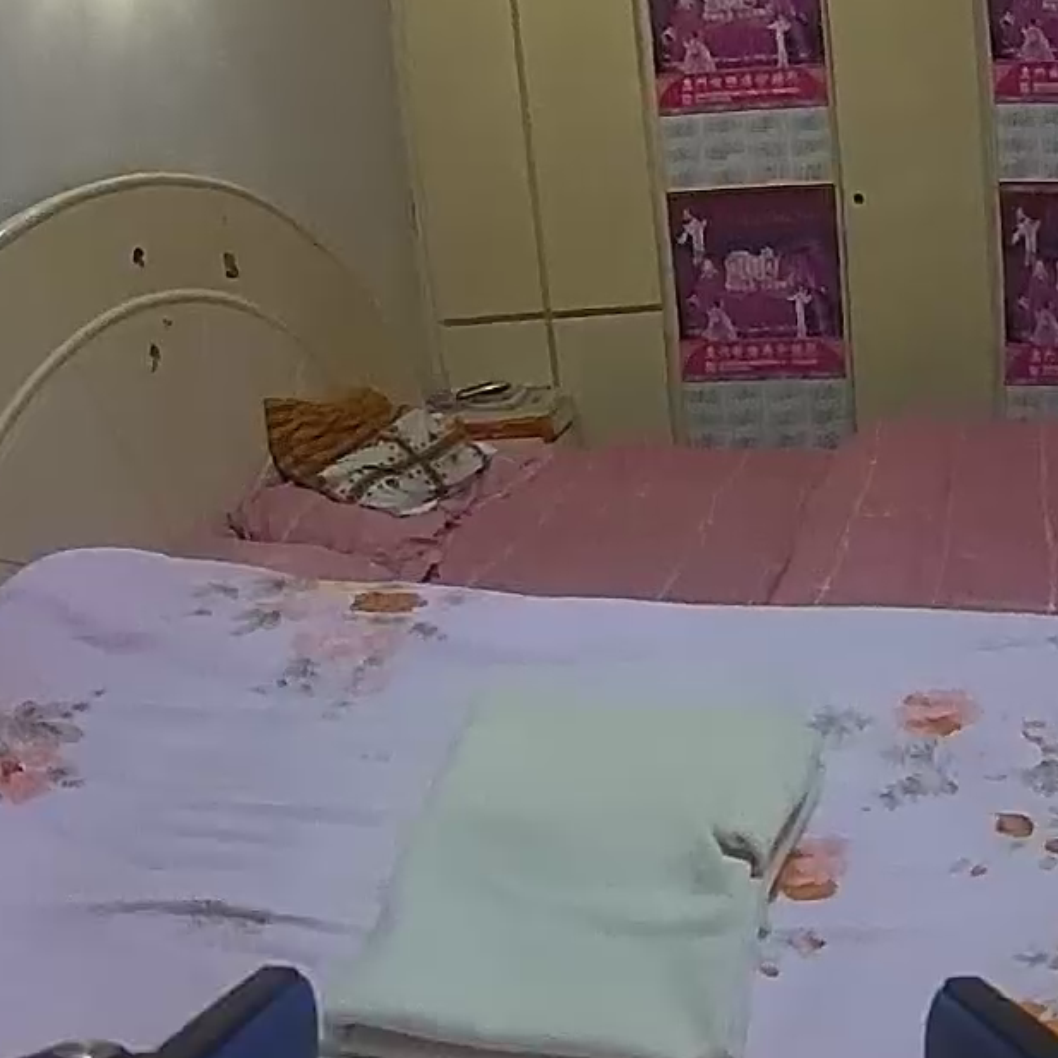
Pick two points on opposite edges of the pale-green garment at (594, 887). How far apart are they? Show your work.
True size ~ 18.5 cm
Opposite edges: (401, 862), (763, 910)
Size in pixels = sqrt((763 - 401)**2 + (910 - 862)**2) = 365 px
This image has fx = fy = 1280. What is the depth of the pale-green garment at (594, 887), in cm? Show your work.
Depth = focal length * true size / size in pixels = 1280 * 18.5 / 365 = 64.9 cm
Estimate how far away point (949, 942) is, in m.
0.571
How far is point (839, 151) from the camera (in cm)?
261.1
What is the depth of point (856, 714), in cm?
77.4
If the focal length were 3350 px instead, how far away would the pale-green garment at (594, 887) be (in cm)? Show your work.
Depth = focal length * true size / size in pixels = 3350 * 18.5 / 365 = 169.8 cm
